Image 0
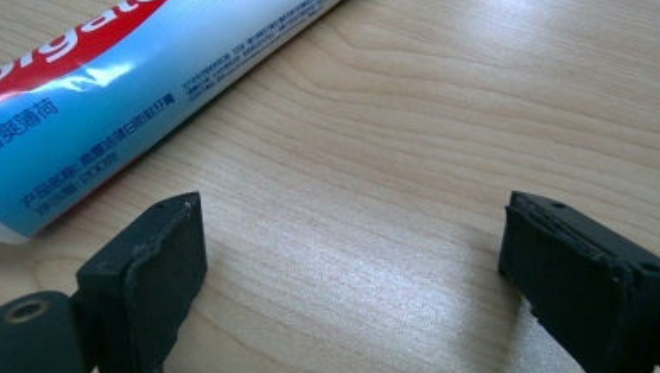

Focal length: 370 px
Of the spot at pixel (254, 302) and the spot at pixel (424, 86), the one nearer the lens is the spot at pixel (254, 302).
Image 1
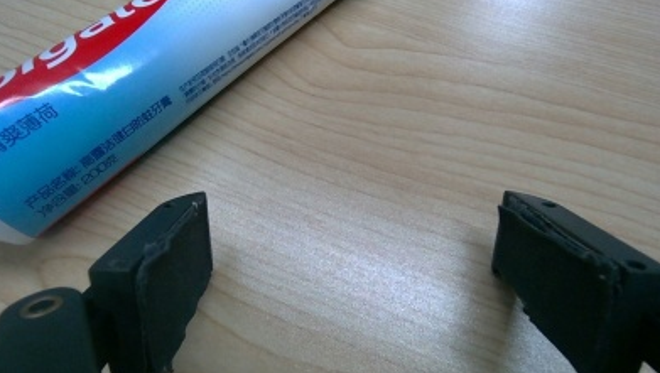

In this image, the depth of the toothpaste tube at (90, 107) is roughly 9.6 centimeters.
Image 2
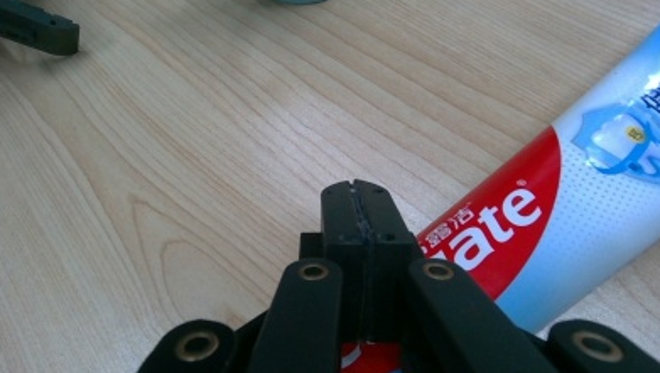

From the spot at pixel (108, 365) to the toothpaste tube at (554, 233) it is 15.3 centimeters.
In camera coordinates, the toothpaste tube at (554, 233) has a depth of 9.5 centimeters.
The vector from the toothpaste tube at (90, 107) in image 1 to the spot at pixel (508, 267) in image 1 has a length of 11.2 centimeters.
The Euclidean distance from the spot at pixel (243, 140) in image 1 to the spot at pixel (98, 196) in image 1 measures 5.0 centimeters.
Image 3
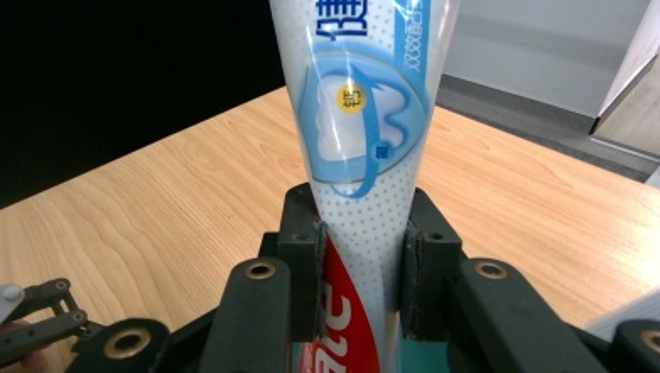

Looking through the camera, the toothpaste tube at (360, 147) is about 7.1 centimeters away.
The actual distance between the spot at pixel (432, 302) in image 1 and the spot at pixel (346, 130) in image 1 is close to 6.2 centimeters.
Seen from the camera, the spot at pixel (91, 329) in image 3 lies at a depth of 21.2 centimeters.
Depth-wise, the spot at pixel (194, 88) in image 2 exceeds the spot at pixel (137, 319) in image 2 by 4.6 centimeters.
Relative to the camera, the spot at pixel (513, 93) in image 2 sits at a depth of 15.0 centimeters.
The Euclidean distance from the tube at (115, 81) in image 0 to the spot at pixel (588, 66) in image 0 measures 16.4 centimeters.
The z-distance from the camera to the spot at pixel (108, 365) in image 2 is 13.1 centimeters.
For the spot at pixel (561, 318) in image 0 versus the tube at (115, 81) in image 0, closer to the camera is the spot at pixel (561, 318) in image 0.
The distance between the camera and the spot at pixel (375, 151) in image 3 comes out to 7.1 centimeters.
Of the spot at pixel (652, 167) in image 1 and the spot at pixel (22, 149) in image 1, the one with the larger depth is the spot at pixel (652, 167) in image 1.
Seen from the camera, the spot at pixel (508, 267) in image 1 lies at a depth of 8.3 centimeters.
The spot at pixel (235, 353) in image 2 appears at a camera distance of 5.4 centimeters.
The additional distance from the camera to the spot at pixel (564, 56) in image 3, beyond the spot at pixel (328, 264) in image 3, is 125.2 centimeters.
